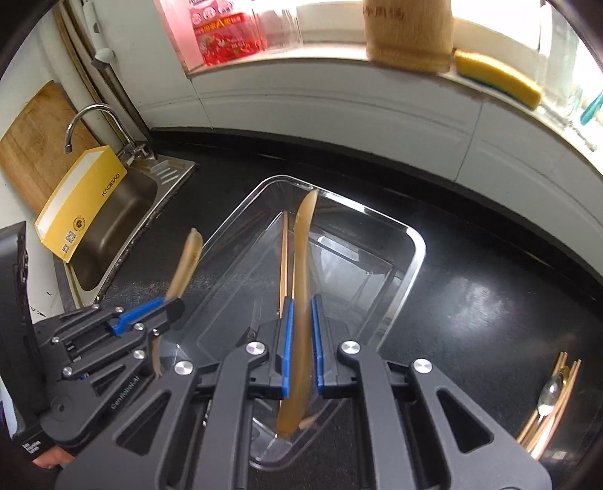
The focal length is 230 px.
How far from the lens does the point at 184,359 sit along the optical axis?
0.22m

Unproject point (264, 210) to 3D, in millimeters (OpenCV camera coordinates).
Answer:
(-48, -46, 286)

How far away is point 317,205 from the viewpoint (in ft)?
0.88

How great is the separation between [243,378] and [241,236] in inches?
8.91

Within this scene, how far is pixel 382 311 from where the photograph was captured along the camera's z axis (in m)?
0.22

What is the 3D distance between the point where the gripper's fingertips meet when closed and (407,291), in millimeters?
105

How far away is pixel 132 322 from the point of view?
12.3 cm

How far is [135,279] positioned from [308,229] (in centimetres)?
31.8

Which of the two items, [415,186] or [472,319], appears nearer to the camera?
[472,319]

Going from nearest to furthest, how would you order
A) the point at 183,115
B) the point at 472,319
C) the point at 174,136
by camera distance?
the point at 472,319
the point at 183,115
the point at 174,136

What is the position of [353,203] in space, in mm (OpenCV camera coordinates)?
(54, -47, 241)

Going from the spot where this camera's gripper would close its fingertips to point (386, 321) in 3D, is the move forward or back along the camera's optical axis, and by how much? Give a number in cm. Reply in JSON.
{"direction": "forward", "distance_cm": 4.9}

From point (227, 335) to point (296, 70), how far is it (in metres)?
0.32

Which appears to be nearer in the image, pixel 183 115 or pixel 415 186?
pixel 415 186

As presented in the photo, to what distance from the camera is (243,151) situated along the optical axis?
39.7 centimetres

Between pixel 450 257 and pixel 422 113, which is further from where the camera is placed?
pixel 450 257

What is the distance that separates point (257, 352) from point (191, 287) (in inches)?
8.58

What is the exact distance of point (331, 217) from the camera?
267 millimetres

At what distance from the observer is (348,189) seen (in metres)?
0.31

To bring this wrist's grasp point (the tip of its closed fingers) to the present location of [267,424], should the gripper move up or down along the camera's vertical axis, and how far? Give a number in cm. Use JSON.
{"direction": "down", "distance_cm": 14.0}

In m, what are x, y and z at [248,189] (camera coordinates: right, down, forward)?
(-0.084, -0.091, 0.342)

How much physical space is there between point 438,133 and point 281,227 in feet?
0.73

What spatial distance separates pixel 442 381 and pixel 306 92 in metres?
0.31

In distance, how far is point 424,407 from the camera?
0.151 ft

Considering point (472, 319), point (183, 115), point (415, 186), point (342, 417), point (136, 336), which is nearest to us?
point (136, 336)

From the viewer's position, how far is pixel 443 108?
176 millimetres

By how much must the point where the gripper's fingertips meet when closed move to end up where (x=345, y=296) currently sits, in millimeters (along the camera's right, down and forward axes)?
(43, 14, 107)
